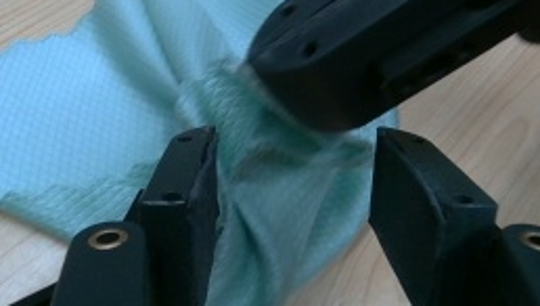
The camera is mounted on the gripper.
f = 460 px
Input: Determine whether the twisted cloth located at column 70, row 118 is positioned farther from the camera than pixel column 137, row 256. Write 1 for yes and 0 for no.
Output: 1
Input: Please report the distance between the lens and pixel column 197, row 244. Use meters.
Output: 0.078 meters
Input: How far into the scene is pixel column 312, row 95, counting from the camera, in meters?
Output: 0.078 meters
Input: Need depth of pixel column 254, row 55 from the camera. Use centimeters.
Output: 8.1 centimeters
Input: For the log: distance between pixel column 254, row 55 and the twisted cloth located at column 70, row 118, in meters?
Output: 0.110 meters
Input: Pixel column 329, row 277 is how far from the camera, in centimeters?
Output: 15.1 centimeters
